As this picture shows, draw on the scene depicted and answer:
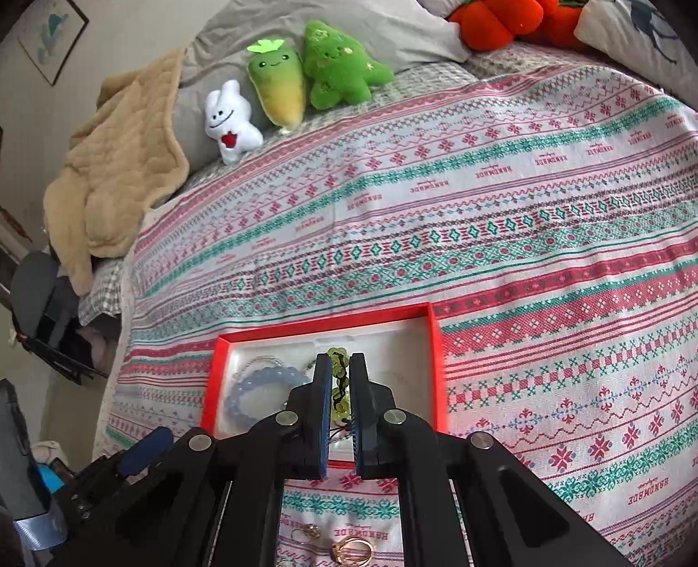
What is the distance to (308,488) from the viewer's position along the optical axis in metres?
0.17

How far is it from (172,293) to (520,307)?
0.45 m

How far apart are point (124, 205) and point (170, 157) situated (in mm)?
263

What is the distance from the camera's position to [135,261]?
1.770 feet

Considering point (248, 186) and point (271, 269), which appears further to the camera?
point (248, 186)

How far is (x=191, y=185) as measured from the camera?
2.117ft

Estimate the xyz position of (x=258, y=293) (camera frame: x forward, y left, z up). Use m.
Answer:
(0.300, 0.100, -0.011)

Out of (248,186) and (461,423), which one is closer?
(461,423)

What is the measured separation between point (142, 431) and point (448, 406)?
1.219 ft

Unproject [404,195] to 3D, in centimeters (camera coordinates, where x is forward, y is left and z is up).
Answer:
(28.2, -5.8, 9.2)

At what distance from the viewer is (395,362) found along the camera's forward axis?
17.0 centimetres

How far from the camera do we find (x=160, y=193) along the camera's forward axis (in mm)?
568

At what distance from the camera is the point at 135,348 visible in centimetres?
36.8

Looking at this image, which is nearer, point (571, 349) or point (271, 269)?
point (571, 349)

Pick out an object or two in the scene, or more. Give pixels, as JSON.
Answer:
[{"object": "knotted green bead bracelet", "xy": [341, 389]}]

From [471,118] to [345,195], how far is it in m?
0.18

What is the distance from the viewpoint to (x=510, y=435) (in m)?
0.14

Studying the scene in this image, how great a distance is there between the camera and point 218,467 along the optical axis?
6.0cm
